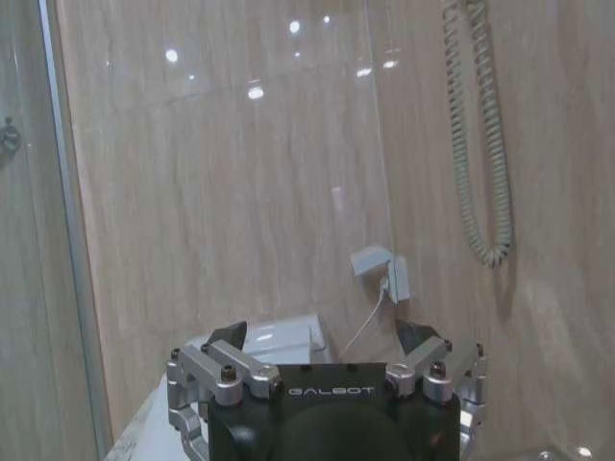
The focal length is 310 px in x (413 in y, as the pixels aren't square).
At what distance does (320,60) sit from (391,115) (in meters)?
0.323

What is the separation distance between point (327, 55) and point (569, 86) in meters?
0.889

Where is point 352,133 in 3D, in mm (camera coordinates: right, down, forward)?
(146, -257, 1066)

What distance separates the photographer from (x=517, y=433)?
1.275 ft

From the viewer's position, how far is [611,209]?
0.773ft

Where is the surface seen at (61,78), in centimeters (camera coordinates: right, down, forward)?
(-86.4, -40.1, 106.7)

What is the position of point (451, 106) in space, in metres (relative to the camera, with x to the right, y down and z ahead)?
(0.179, -0.119, 0.388)

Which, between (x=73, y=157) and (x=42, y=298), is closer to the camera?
(x=42, y=298)

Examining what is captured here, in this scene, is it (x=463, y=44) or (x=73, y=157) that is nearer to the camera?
(x=463, y=44)

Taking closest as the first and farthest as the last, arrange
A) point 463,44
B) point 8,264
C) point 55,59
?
1. point 463,44
2. point 8,264
3. point 55,59

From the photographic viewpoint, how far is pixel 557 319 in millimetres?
300

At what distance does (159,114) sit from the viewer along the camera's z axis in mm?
1092

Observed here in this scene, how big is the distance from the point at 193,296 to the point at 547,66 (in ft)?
3.484

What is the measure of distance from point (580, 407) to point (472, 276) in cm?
21.6

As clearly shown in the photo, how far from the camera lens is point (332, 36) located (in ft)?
3.478

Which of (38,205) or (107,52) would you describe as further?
(107,52)

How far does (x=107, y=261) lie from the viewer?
1.104 meters

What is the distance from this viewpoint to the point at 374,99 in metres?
1.061

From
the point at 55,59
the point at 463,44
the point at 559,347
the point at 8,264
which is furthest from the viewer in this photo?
the point at 55,59

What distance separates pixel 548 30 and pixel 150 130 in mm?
1139

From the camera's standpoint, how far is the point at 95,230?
110.8 cm

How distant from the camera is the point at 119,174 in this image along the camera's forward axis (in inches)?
43.43

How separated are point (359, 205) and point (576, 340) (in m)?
0.808
